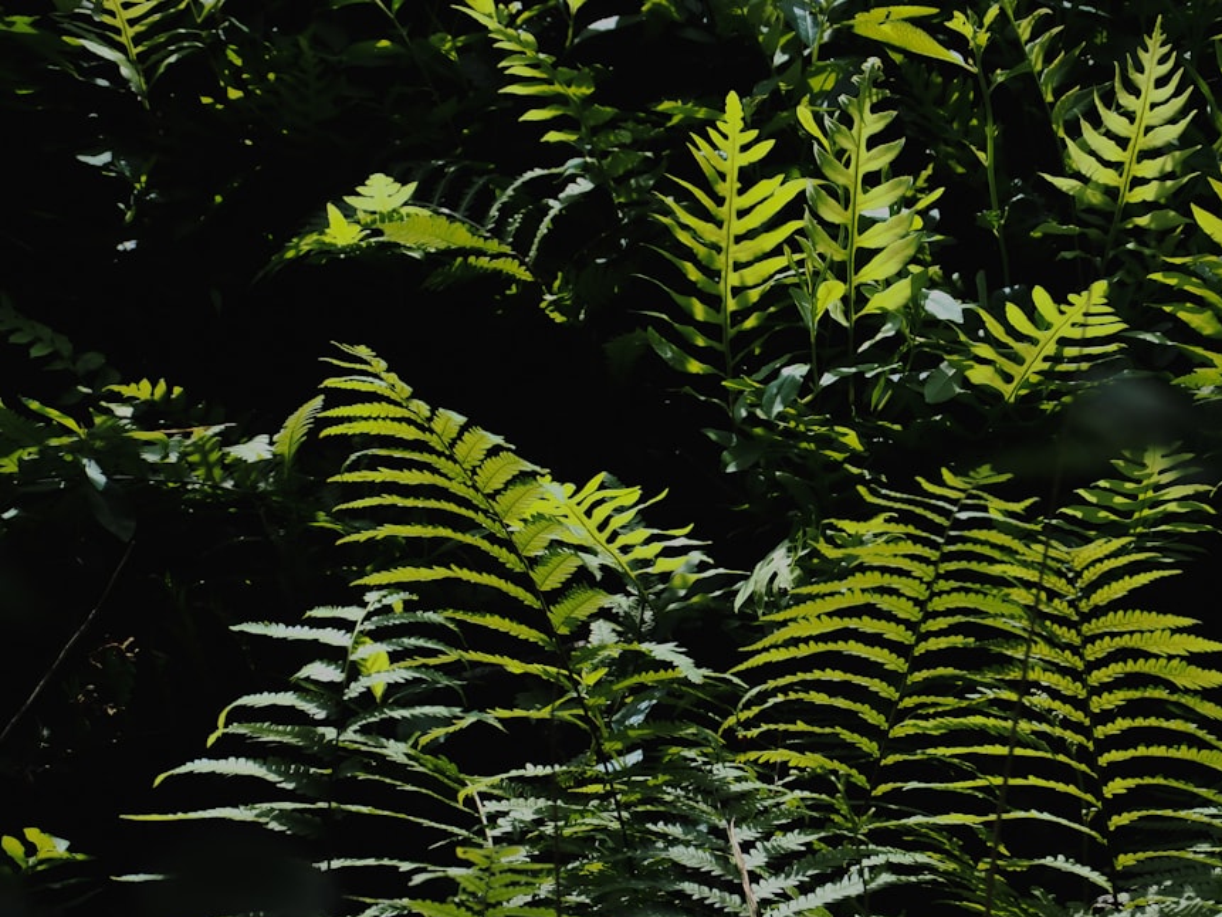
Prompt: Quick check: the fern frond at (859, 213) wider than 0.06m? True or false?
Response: True.

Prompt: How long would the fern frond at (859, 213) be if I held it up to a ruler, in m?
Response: 0.28m.

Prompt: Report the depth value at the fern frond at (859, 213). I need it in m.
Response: 1.77m.

